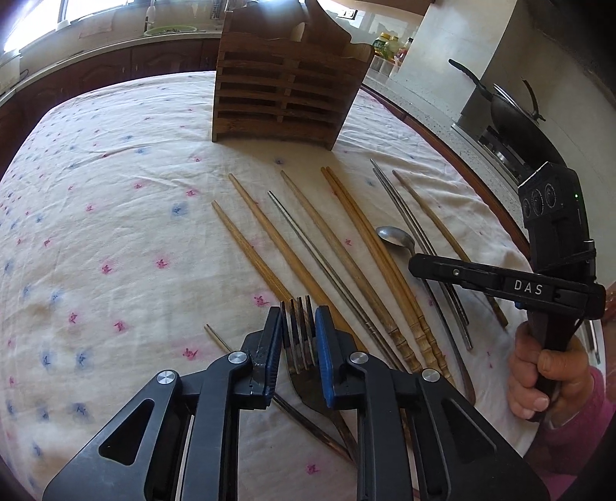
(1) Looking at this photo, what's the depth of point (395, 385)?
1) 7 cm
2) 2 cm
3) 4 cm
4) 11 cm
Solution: 1
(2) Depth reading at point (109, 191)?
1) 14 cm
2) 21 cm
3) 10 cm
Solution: 1
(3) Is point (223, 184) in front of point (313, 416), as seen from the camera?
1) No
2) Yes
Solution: 1
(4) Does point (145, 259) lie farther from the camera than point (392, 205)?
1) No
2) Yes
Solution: 1
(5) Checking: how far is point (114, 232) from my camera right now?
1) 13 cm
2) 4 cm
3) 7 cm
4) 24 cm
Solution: 1
